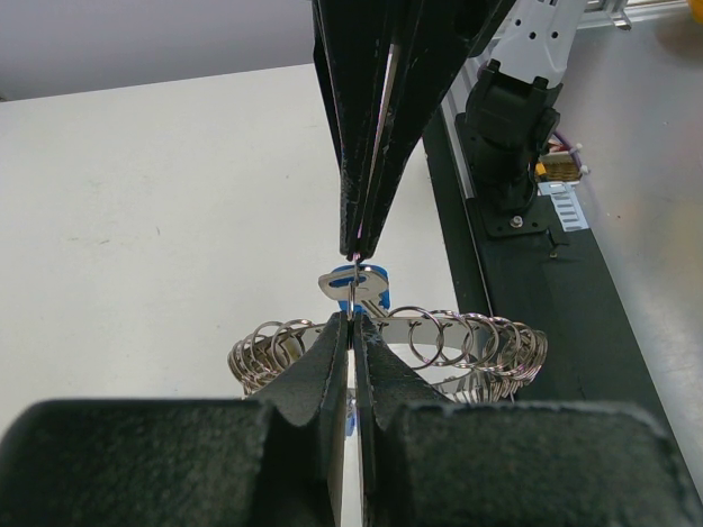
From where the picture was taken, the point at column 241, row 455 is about 0.032 m away.
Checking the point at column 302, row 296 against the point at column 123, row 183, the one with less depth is the point at column 302, row 296.
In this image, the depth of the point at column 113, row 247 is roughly 0.540 m.
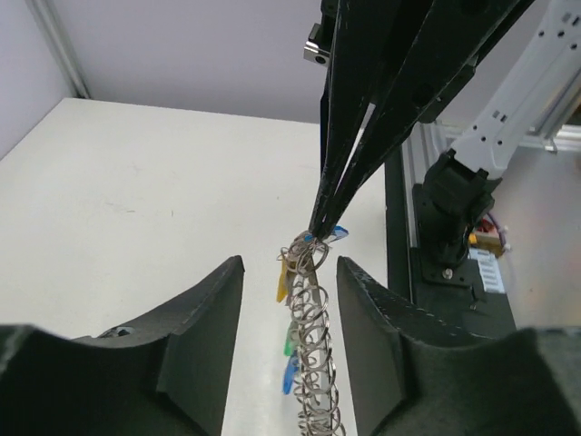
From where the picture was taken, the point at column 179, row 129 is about 0.715 m away.
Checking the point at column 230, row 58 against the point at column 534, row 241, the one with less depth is the point at column 534, row 241.
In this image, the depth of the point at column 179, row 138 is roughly 0.695 m.
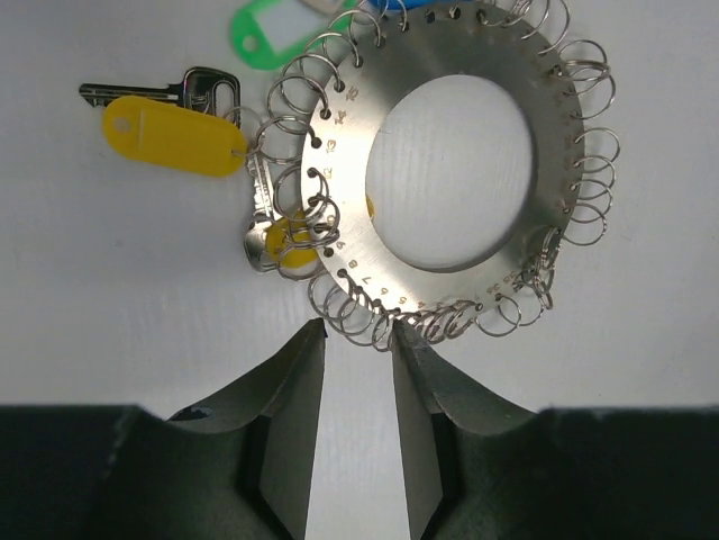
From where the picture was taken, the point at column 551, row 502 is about 0.033 m away.
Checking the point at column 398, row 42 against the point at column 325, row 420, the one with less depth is the point at column 398, row 42.
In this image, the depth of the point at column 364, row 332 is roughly 0.210 m.
